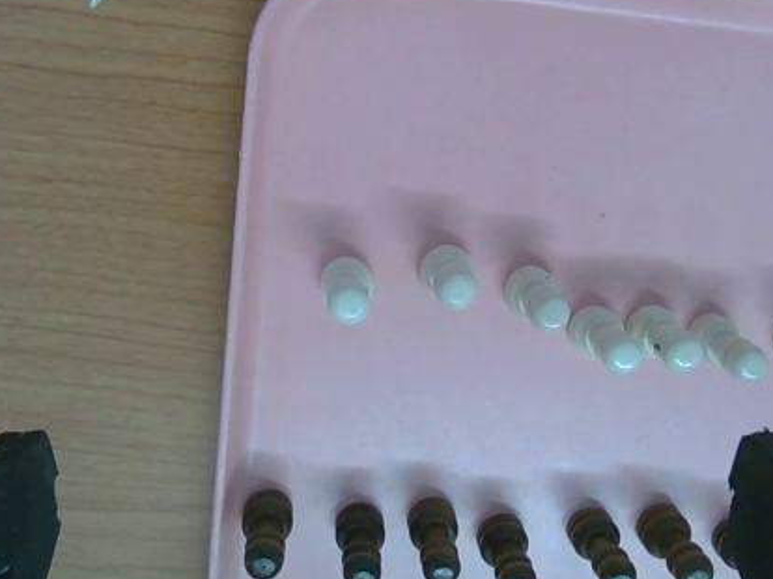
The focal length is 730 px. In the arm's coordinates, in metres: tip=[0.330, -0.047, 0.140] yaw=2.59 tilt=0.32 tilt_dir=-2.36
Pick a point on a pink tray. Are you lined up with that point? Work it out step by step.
Pink tray: at (602, 99)
Going straight down, the gripper lands at: (364, 300)
Error right in the image ≈ 0.072 m
Error up in the image ≈ 0.054 m
Image right, in the arm's axes = (cos(yaw), sin(yaw)) = (cos(2.59), sin(2.59)) = (-0.852, 0.524)
Image up, in the arm's axes = (-sin(yaw), cos(yaw)) = (-0.524, -0.852)
Move = error right × image right + error up × image up = 0.072 × (-0.852, 0.524) + 0.054 × (-0.524, -0.852) = (-0.090, -0.008) m
Goal = tip + move = (0.330, -0.047) + (-0.090, -0.008) = (0.240, -0.055) m
Length of the move = √((-0.090)² + (-0.008)²) = 0.090 m
Lined up (within 0.02 m)? 0.090 ≥ 0.02, so no
